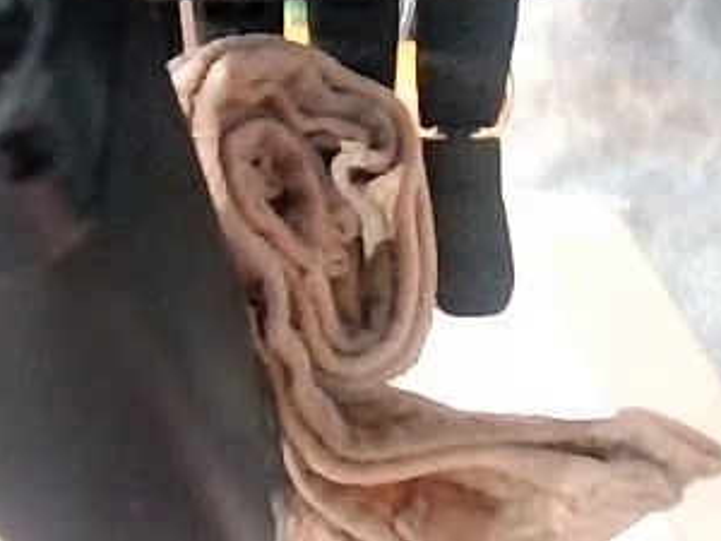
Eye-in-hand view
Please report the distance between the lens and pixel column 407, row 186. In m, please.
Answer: 0.099
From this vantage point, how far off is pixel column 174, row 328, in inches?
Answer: 2.6
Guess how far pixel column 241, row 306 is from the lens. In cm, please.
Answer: 7.9
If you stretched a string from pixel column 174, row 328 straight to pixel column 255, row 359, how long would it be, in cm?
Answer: 2.1
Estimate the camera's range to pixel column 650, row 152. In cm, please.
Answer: 81.9
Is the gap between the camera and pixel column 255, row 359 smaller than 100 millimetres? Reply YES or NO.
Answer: YES
